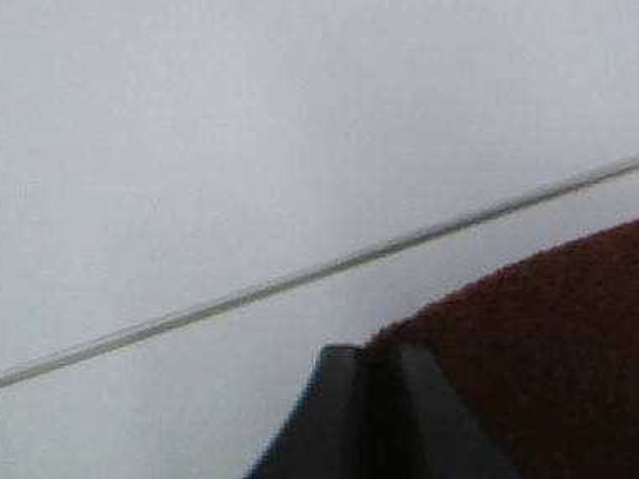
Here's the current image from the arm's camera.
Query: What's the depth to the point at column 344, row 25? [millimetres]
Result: It's about 292 mm away.
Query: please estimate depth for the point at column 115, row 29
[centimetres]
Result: The depth is 30.8 cm.
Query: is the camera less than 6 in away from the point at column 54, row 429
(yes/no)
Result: No
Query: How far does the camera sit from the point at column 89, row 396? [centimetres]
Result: Depth: 24.7 cm.
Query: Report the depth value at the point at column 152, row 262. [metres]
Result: Depth: 0.263 m.
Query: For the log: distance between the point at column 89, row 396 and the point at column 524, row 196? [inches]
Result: They're about 5.6 in apart.
